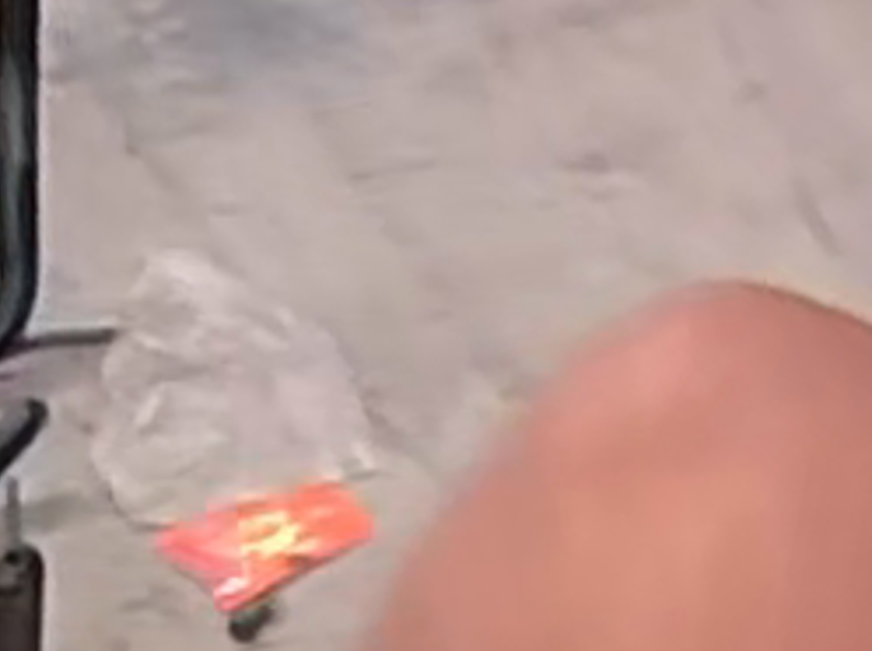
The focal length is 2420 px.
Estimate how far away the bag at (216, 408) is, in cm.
98.2
